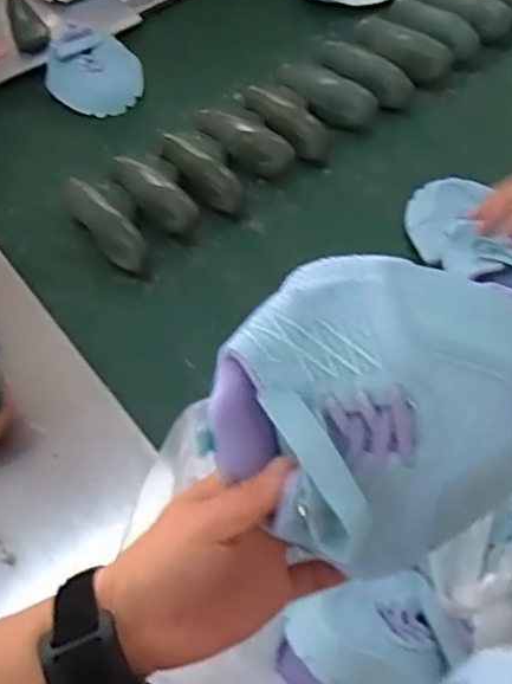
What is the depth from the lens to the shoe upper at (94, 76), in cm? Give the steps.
Edge pixels: (45, 71), (143, 71)
Real span across the view ~ 15.1 cm
Span in the image = 143 - 45 = 98 px
Focal length ~ 700 px
Distance from the camera = focal length * real span / span in the image = 700 * 15.1 / 98 = 107.9 cm
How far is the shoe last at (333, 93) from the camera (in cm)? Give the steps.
Edge pixels: (278, 71), (374, 118)
Real span across the view ~ 15.3 cm
Span in the image = sqrt((374 - 278)**2 + (118 - 71)**2) = 107 px
Distance from the camera = focal length * real span / span in the image = 700 * 15.3 / 107 = 100.1 cm
